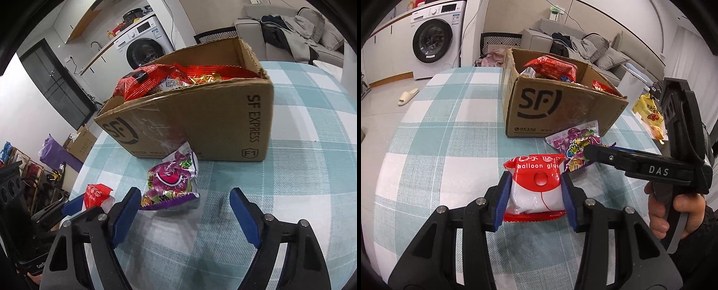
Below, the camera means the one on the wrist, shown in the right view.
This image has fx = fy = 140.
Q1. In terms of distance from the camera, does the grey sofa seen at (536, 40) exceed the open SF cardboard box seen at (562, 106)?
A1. yes

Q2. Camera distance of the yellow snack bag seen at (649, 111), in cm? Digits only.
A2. 79.9

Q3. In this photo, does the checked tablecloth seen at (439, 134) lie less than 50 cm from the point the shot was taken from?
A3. yes

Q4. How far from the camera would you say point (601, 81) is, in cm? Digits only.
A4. 32.3

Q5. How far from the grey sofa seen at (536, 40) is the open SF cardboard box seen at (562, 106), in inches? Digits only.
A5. 55.4

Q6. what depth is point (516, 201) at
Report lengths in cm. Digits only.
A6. 10.0

